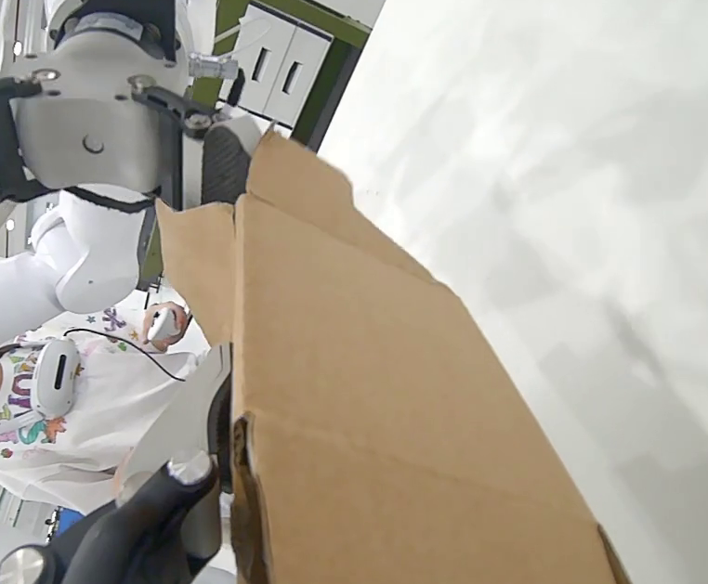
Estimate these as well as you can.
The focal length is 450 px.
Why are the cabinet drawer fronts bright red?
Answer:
They aren't red; they're white or light grey.
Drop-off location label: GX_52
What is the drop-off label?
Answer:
The drop-off label is GX_52.
Kindly provide the distance between the point at (598, 57) and the carton @ (405, 473).
Answer:
27.4 centimeters
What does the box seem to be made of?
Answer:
Brown corrugated cardboard.
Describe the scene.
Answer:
A gripper is at the left, against an open box with raised flaps, above a pale surface. Behind it are a white robot arm and a person in a white top with colourful prints, holding a white device. A cabinet with green framing stands near the top.
